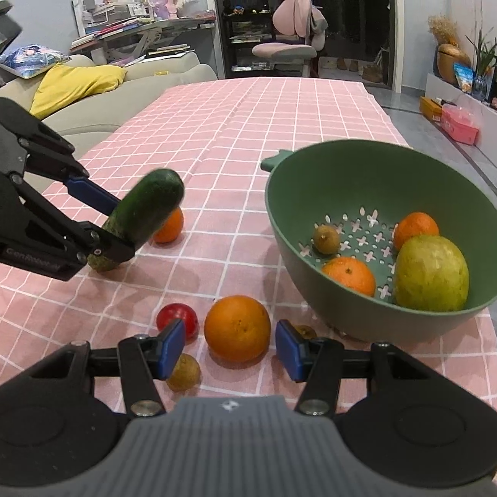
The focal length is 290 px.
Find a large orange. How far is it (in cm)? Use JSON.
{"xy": [238, 325], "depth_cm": 17.2}
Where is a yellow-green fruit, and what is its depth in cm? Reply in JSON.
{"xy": [431, 271], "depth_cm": 15.3}
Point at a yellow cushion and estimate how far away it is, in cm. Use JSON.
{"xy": [64, 85], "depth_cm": 94.9}
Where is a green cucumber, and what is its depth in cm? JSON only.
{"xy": [144, 209], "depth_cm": 18.6}
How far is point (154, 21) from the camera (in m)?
1.173
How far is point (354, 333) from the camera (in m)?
0.160
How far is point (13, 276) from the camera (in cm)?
28.1
